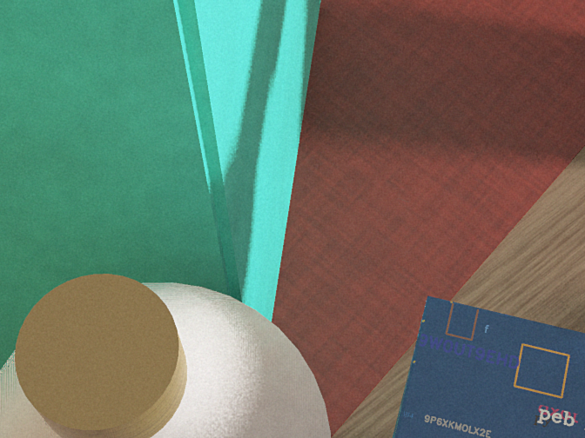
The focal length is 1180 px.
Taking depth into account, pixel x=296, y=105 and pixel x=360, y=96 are 6.4 centimetres apart.
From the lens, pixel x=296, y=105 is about 54.2 centimetres away.
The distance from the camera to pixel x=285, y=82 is 47.6 centimetres.
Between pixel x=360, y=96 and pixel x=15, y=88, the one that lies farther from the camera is pixel x=360, y=96.
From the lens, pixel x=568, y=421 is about 31.2 centimetres away.
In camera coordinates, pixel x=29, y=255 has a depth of 38.8 centimetres.
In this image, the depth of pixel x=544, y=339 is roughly 32.2 centimetres.
